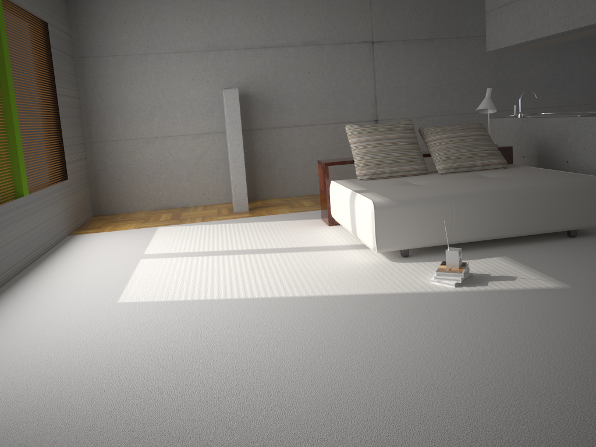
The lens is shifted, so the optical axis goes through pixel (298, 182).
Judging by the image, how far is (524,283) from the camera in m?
3.51

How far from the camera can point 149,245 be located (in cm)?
548

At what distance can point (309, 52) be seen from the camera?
25.9ft

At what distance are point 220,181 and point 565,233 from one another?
486 centimetres

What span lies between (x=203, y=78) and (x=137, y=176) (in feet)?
5.83

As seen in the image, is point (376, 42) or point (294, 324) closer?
point (294, 324)

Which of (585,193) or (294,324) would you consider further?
(585,193)

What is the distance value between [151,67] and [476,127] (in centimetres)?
464

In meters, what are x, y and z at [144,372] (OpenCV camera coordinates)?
(-0.79, 0.97, 2.64)

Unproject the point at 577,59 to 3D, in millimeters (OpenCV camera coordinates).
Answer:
(4670, -2053, 8610)

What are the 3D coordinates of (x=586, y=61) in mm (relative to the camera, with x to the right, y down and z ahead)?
(4843, -2021, 8640)

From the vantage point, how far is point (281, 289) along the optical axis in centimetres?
376

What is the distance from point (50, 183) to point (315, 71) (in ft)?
13.4

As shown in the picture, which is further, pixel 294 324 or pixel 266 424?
pixel 294 324

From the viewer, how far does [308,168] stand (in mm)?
8104

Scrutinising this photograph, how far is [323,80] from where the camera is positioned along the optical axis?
798 centimetres

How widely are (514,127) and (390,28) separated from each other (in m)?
2.50

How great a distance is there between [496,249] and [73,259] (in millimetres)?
3997

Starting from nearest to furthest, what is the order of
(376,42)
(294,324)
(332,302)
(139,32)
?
(294,324), (332,302), (139,32), (376,42)

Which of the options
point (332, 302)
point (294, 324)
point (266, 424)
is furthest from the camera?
point (332, 302)

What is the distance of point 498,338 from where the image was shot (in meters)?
2.73

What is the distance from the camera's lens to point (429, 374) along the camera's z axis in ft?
7.91

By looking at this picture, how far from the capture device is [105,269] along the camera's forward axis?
184 inches
